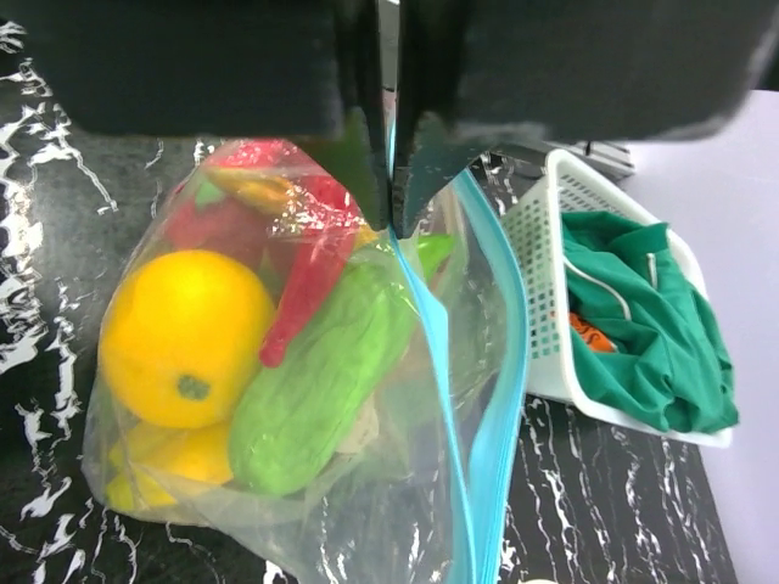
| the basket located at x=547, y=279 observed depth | 42.7cm |
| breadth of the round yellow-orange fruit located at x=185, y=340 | 6.7cm |
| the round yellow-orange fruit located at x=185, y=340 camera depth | 19.8cm |
